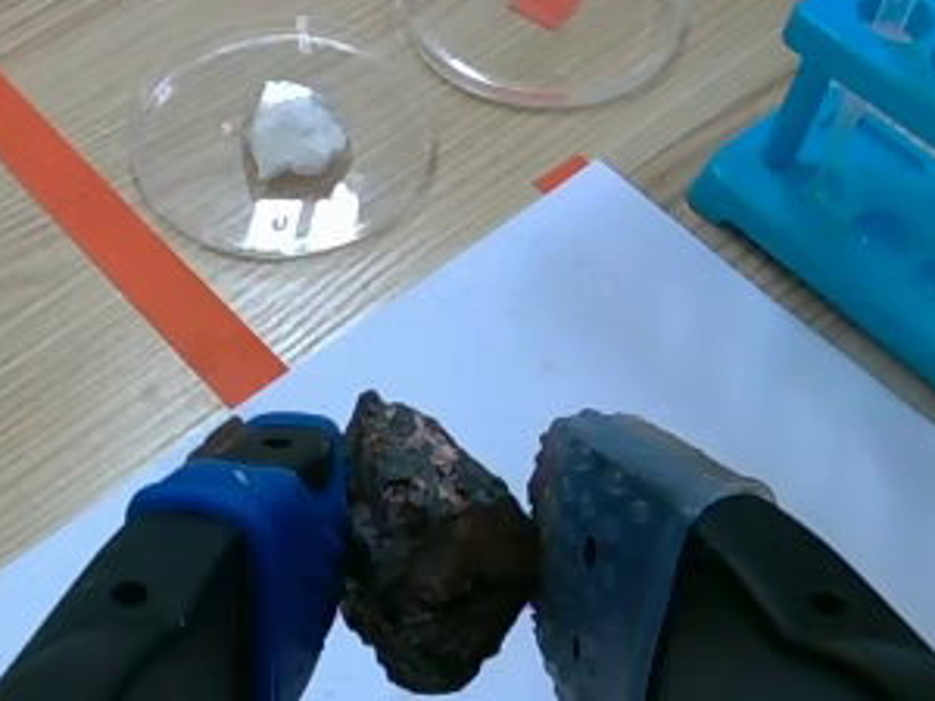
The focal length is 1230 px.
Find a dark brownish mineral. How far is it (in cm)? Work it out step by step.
Position in the image: (441, 543)
Edges: (351, 542), (538, 546)
Apparent size = sqrt((538 - 351)**2 + (546 - 542)**2) = 187 px
True size ~ 2.0 cm
Depth = focal length * true size / apparent size = 1230 * 2.0 / 187 = 13.2 cm
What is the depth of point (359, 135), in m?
0.367
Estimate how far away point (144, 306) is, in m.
0.337
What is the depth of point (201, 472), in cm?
11.7
